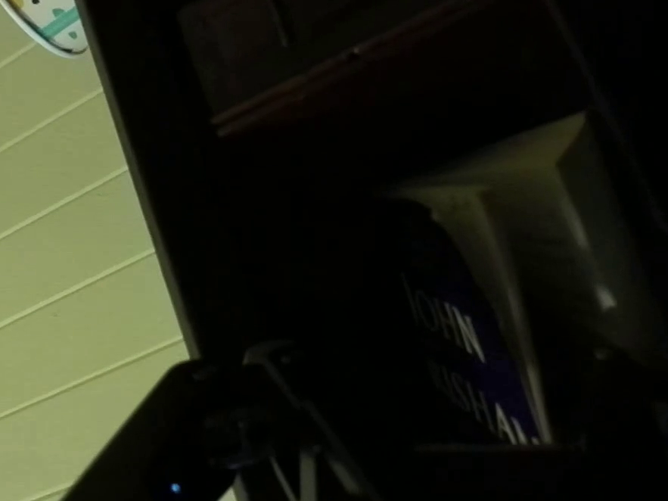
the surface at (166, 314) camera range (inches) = 18.3
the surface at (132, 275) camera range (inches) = 18.8
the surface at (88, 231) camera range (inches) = 19.5
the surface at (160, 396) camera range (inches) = 4.2
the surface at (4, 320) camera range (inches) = 20.1
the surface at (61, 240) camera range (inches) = 19.7
